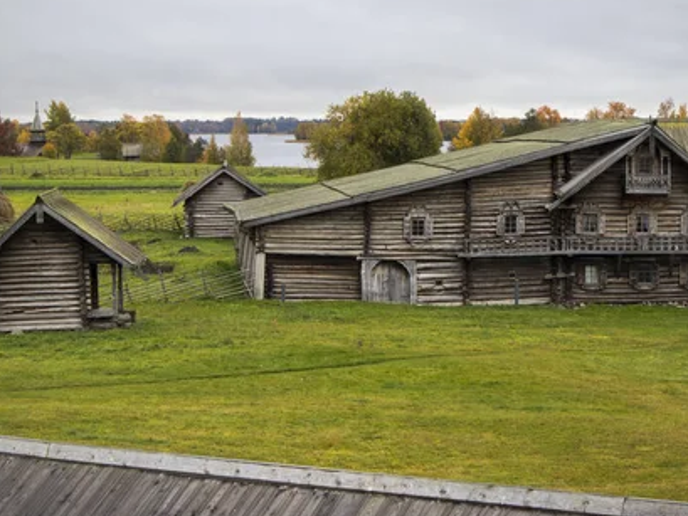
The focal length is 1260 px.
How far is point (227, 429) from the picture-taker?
25170 millimetres

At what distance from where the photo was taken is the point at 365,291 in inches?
1894

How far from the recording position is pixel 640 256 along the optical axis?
4984 cm

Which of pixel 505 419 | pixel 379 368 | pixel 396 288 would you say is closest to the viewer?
pixel 505 419

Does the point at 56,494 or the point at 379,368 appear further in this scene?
the point at 379,368

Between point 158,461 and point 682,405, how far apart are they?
17873 mm

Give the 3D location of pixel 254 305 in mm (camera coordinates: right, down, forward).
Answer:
(-3242, 1714, 45812)

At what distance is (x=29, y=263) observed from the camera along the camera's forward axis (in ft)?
123

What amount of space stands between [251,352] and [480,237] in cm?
1629

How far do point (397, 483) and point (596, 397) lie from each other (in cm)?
1753

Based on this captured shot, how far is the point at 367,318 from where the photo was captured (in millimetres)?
43338

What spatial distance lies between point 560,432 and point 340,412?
15.7 ft

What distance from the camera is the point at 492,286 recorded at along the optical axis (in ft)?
161

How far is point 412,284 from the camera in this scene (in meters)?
48.3

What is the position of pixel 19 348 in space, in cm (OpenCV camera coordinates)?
(-902, 252, 3510)

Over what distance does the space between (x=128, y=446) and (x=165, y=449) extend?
0.66 metres

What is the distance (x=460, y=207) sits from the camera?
159 feet

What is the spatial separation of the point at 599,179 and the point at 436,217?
22.3 feet

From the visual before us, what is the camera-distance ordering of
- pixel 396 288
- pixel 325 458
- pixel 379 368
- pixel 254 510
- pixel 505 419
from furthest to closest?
pixel 396 288
pixel 379 368
pixel 505 419
pixel 325 458
pixel 254 510

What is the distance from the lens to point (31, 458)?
15.2 metres

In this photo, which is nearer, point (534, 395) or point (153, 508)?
point (153, 508)

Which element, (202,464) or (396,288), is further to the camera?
(396,288)

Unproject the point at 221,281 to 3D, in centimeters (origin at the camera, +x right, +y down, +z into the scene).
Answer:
(-499, 96, 5125)
